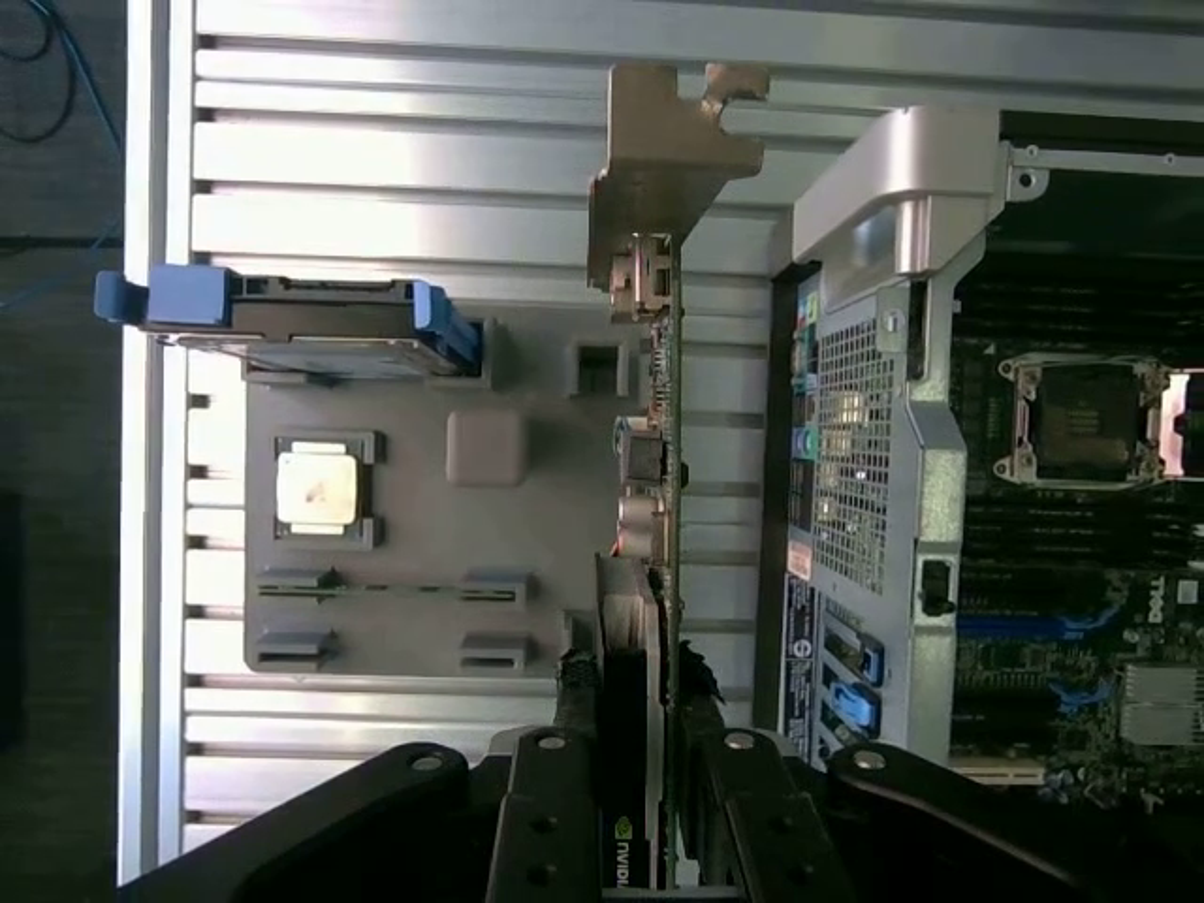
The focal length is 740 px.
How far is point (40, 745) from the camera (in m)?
1.320
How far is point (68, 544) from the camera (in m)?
1.312
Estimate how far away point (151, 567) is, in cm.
41.9
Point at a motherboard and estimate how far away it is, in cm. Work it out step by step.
Pixel: (1077, 394)
Edges: (1077, 260), (1077, 800)
Span in the image = 800 − 260 = 540 px
Physical span ≈ 30.5 cm
Distance = focal length × physical span ÷ span in the image = 740 × 30.5 ÷ 540 = 41.8 cm
